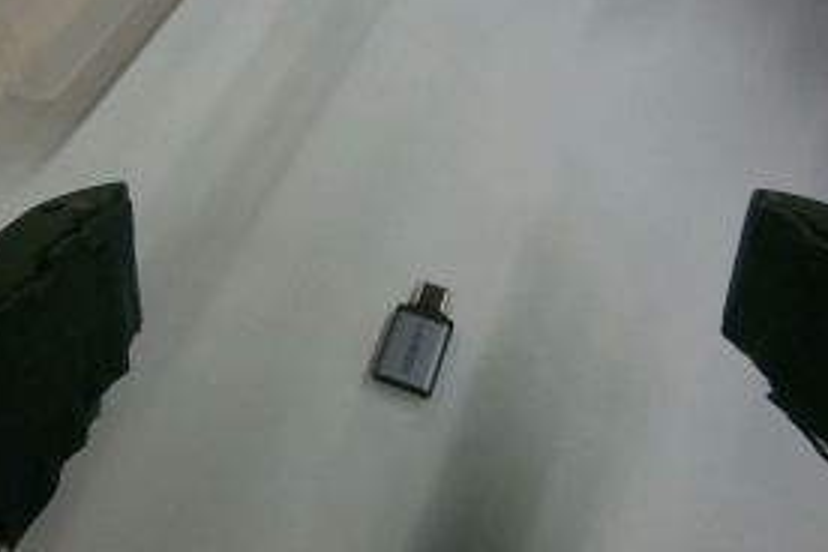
the small grey adapter z-depth - 0.152m.
the small grey adapter breadth - 0.014m.
